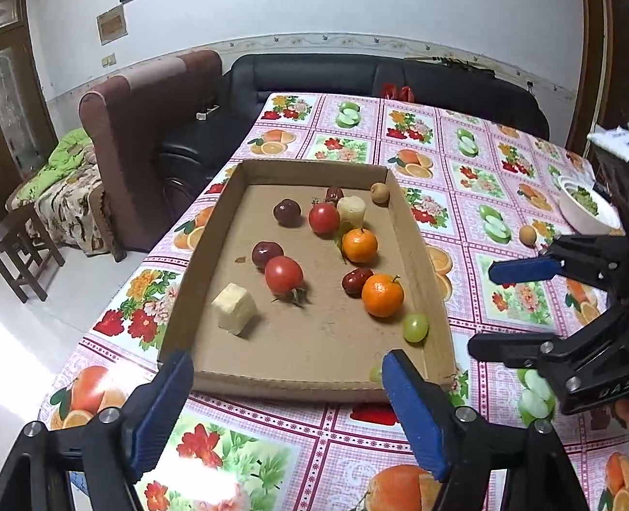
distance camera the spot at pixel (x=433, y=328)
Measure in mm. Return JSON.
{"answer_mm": 221}
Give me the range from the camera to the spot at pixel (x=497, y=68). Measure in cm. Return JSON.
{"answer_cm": 125.3}
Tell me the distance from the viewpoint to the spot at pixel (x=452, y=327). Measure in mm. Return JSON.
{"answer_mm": 245}
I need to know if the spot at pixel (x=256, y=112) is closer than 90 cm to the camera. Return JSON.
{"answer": false}
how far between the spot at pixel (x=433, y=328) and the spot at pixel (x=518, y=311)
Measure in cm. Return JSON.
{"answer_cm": 12.5}
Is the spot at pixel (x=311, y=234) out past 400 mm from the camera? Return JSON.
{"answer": false}
